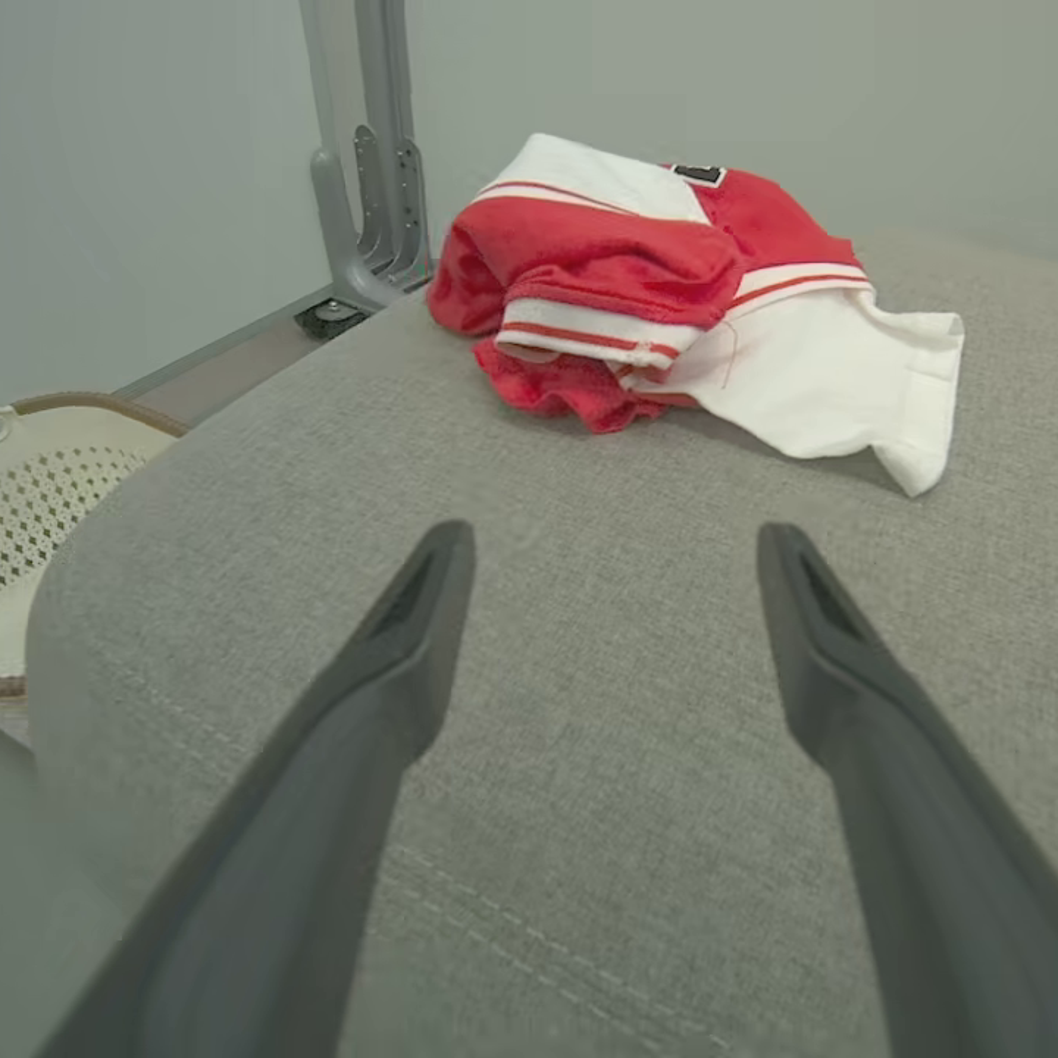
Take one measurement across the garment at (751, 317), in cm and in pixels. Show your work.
True size ≈ 22.1 cm
Opposite edges: (442, 254), (958, 359)
Size in the image = √((958 − 442)² + (359 − 254)²) = 527 px
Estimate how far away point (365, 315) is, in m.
0.980
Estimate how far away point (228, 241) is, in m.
0.779
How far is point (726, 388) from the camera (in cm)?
26.8
